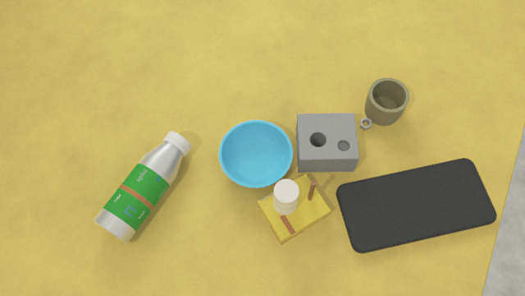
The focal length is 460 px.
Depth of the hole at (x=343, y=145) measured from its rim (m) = 0.007
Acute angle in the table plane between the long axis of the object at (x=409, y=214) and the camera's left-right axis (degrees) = 12
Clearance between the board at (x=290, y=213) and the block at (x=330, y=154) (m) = 0.008
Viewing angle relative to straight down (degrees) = 25
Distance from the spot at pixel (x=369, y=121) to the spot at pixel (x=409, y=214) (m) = 0.118
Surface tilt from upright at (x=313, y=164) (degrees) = 0
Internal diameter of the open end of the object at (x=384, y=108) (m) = 0.038
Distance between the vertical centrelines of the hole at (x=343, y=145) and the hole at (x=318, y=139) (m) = 0.028
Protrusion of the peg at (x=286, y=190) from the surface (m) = 0.041
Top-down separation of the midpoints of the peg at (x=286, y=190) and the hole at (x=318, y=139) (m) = 0.076
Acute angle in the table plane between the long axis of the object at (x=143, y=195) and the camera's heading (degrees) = 33
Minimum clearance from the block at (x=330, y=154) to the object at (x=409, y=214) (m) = 0.013
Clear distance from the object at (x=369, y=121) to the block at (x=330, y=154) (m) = 0.012
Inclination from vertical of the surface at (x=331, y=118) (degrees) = 90
